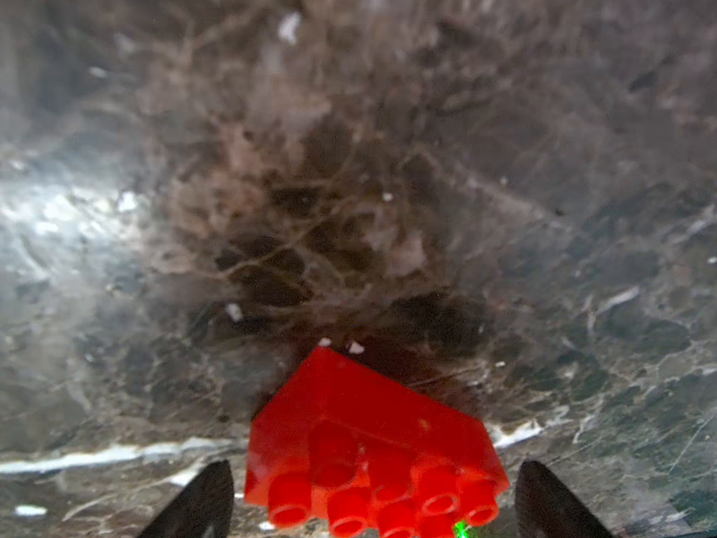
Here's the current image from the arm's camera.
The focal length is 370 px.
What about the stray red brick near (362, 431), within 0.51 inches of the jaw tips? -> no
